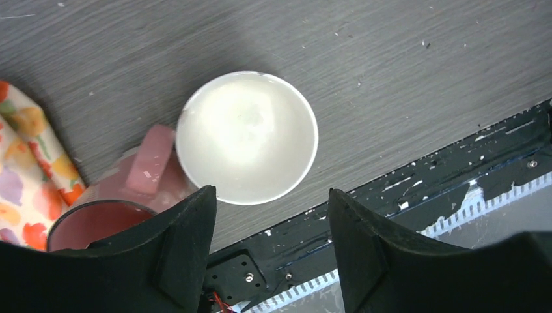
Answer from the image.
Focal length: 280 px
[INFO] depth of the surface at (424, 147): 335 mm
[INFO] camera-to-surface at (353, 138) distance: 316 mm
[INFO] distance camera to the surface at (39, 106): 241 mm
